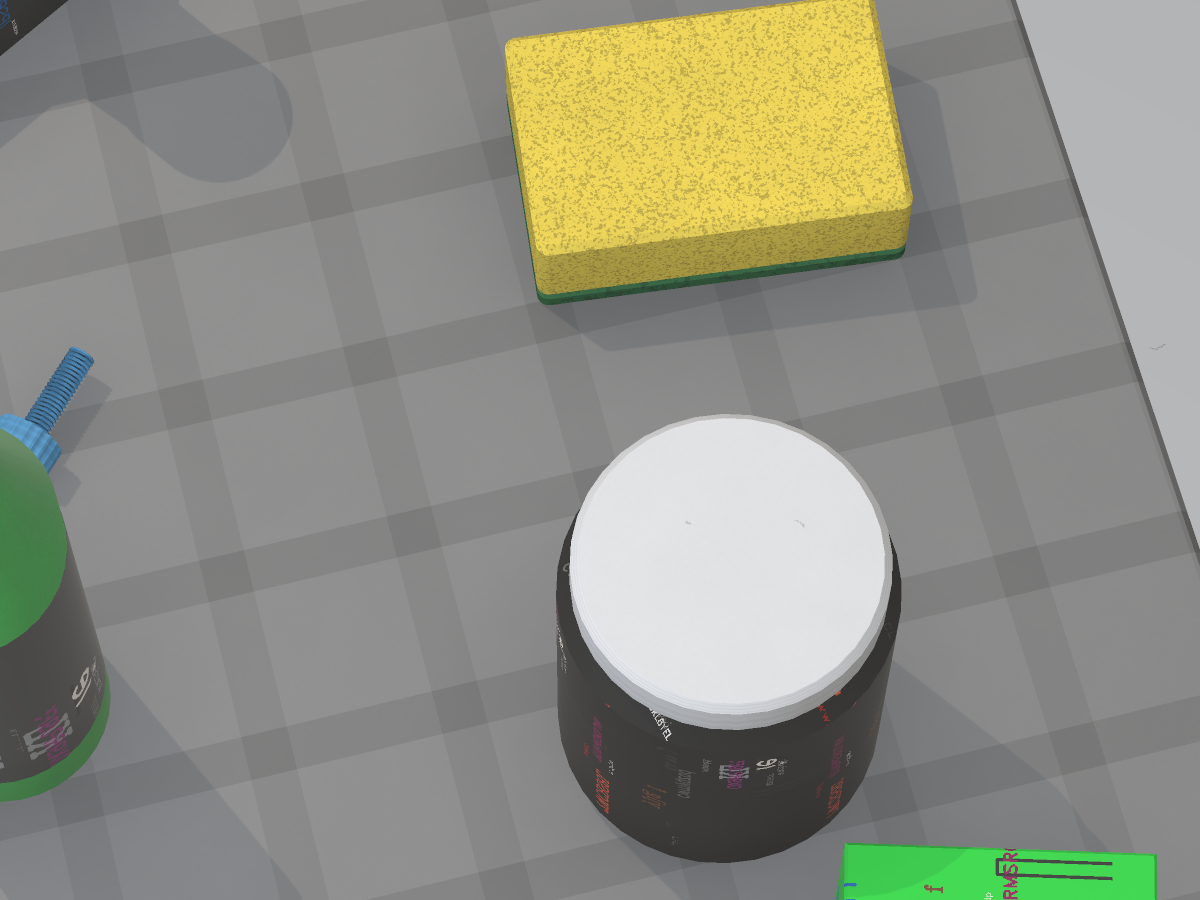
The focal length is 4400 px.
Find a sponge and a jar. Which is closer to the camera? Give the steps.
Sponge: pixel (707, 149), depth: about 119.3 cm
Jar: pixel (725, 637), depth: about 105.4 cm
Depths: 105.4 < 119.3
Closer to the camera: jar
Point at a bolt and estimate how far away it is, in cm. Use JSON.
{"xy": [49, 408], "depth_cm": 118.7}
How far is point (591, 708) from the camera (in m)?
1.084
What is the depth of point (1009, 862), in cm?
108.7
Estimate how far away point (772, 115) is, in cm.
119.7
